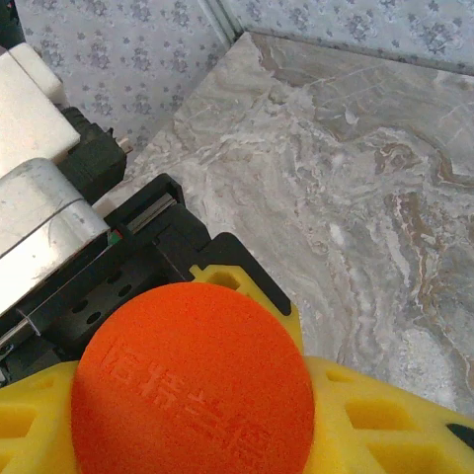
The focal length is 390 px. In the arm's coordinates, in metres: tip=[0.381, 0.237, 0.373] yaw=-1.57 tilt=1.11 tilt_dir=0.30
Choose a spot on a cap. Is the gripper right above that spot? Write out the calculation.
Cap: pixel (194, 381)
Spot straight below the gripper: (189, 383)
Offset right in the picture ≈ 0.011 m
Offset up in the picture ≈ -0.004 m
Picture right, in the arm's axes = (cos(yaw), sin(yaw)) = (cos(-1.57), sin(-1.57)) = (0.001, -1.000)
Picture up, in the arm's axes = (-sin(yaw), cos(yaw)) = (1.000, 0.001)
Move = offset right * picture right + offset up * picture up = 0.011 * (0.001, -1.000) + (-0.004) * (1.000, 0.001) = (-0.004, -0.011) m
Goal = tip + move = (0.381, 0.237) + (-0.004, -0.011) = (0.377, 0.226) m
Distance to move = sqrt((-0.004)^2 + (-0.011)^2) = 0.012 m
Lined up (within 0.02 m)? 0.012 < 0.02, so yes
